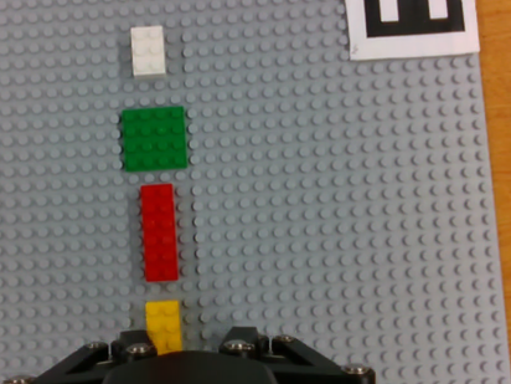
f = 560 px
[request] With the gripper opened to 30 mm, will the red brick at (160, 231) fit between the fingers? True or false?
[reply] true
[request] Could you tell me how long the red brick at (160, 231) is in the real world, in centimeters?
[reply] 4.7 cm
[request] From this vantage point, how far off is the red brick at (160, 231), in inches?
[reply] 10.8 in
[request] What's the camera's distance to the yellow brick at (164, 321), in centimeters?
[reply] 27.2 cm
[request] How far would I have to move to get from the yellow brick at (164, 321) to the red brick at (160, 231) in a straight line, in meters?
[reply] 0.043 m
